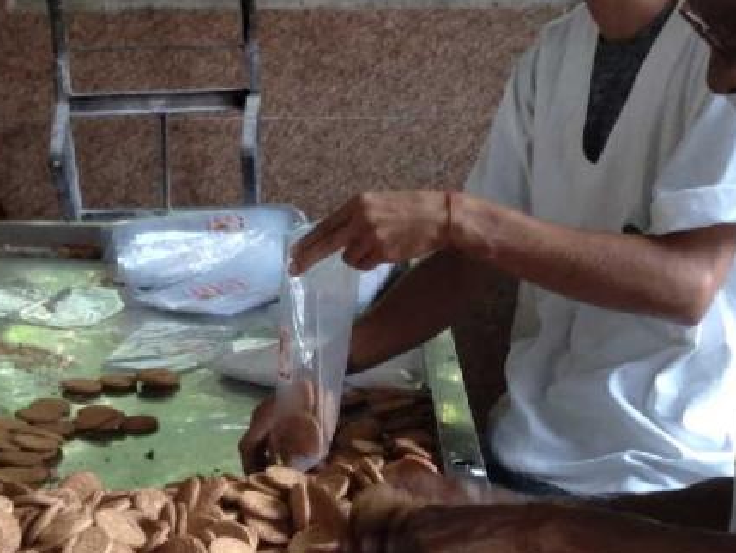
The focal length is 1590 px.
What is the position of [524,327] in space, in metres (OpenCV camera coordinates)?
(0.27, 0.09, 2.74)

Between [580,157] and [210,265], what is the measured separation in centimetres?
102

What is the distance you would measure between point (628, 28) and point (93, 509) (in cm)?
115

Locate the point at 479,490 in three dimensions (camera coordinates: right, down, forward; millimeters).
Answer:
(135, 258, 1922)

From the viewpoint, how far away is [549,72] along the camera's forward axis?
8.85ft

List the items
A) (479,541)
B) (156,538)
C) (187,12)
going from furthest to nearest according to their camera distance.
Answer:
1. (187,12)
2. (156,538)
3. (479,541)

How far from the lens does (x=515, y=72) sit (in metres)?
2.78

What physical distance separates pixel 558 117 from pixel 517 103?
14 centimetres

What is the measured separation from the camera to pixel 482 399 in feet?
11.6

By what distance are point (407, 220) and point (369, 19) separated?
3.78 m

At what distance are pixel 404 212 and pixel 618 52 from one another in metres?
0.56

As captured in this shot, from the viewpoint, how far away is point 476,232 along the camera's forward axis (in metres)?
2.28

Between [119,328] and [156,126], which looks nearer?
[119,328]

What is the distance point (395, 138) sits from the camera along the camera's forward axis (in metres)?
5.96

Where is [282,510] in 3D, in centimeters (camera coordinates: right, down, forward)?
(-11, 31, 212)

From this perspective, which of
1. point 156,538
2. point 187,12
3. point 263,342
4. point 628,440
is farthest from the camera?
point 187,12

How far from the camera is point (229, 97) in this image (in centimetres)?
531

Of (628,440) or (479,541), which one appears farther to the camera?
(628,440)

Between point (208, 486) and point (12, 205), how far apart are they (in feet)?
13.3

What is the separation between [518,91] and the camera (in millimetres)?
2762

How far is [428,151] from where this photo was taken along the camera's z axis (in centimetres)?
597

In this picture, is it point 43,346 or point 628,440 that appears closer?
point 628,440

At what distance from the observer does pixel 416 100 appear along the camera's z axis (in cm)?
594
